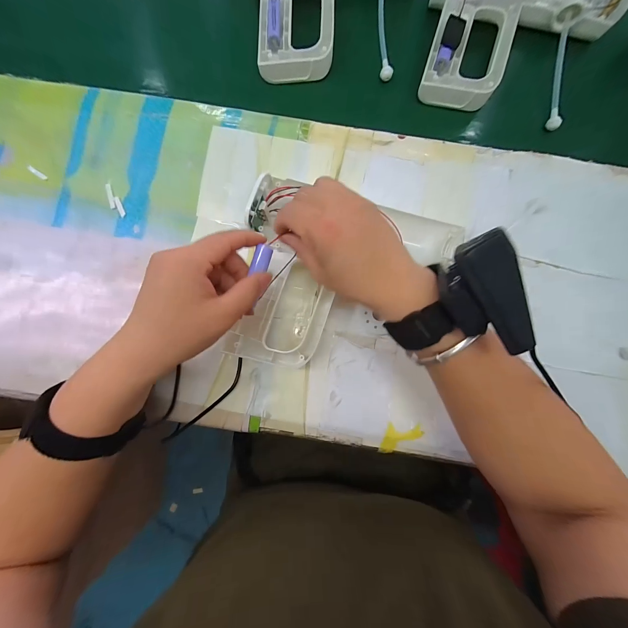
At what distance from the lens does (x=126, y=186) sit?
30.4 centimetres

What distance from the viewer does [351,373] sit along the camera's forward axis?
28.6cm

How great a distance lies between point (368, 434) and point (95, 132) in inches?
17.51

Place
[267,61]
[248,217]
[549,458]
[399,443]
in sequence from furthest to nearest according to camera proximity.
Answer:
[267,61] > [399,443] > [248,217] > [549,458]

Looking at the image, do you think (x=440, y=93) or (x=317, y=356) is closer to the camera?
(x=317, y=356)

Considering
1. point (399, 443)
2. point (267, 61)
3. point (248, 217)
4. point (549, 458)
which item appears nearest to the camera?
point (549, 458)

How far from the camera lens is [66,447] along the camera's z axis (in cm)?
18.7

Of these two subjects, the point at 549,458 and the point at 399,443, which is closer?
the point at 549,458

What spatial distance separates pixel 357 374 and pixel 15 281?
0.374 metres

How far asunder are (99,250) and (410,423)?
1.231 ft

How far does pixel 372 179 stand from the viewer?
30.3 centimetres

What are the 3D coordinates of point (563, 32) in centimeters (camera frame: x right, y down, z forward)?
(28.6, -32.2, 31.5)

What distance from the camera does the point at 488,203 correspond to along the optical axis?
0.966 ft

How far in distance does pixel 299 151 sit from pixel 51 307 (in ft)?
1.034

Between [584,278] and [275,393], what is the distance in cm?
34.6

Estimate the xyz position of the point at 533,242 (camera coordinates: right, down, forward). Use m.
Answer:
(0.237, -0.077, 0.296)

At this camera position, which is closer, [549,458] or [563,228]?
[549,458]

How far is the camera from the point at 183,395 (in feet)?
0.916

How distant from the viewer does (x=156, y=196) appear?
30.2 centimetres

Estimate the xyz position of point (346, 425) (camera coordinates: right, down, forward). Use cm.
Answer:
(3.3, 11.5, 28.3)

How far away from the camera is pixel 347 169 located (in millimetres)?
307

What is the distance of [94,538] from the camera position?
656 mm

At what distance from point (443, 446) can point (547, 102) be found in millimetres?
416
